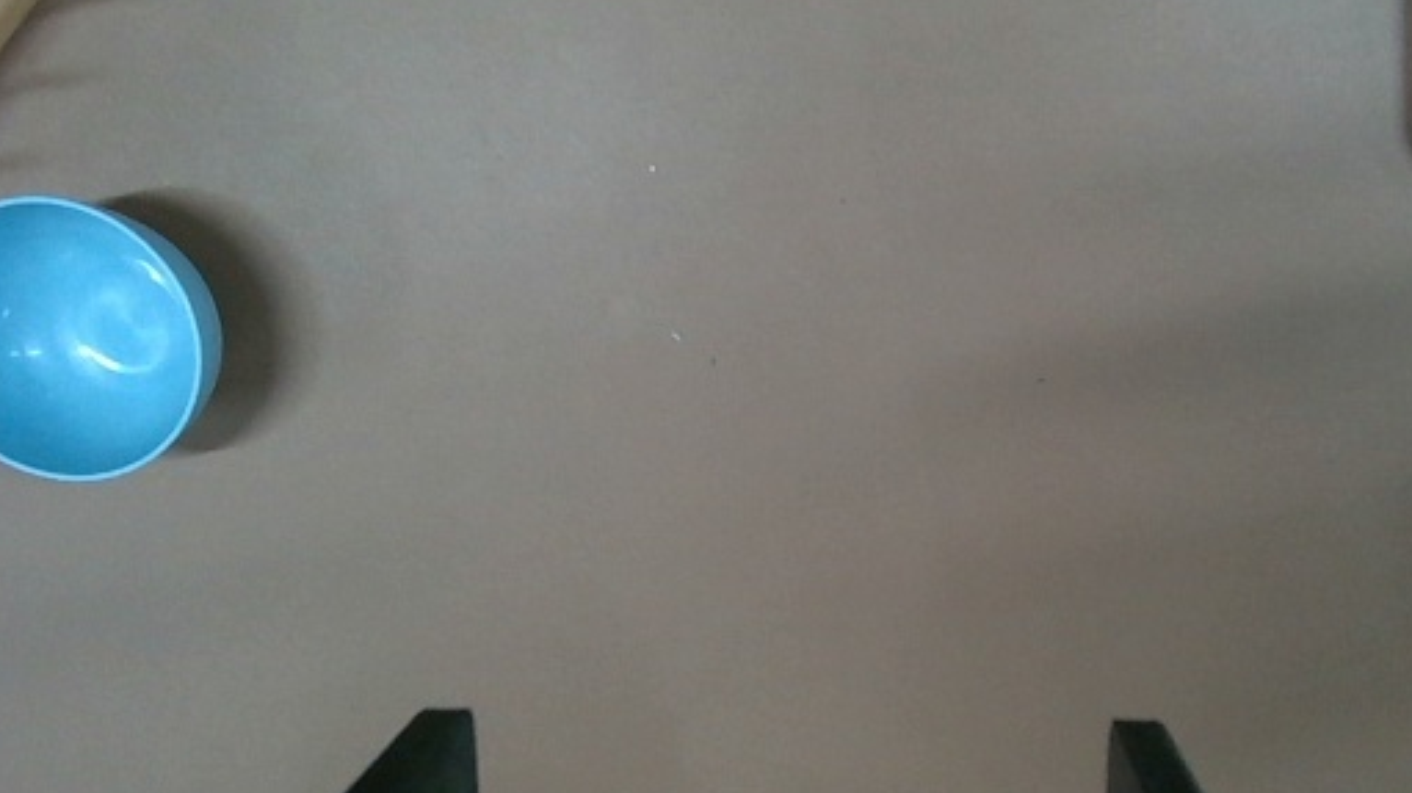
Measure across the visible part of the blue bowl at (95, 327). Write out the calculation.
Physical span ≈ 13.2 cm
Edge pixels: (95, 208), (95, 479)
Apparent span = 479 - 208 = 271 px
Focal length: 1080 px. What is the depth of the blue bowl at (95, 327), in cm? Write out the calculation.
Depth = focal length × physical span / apparent span = 1080 × 13.2 / 271 = 52.6 cm
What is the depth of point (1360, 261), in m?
0.550
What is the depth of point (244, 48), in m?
0.522
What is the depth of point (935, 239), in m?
0.545
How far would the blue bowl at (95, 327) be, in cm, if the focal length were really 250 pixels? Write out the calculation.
Depth = focal length × physical span / apparent span = 250 × 13.2 / 271 = 12.2 cm
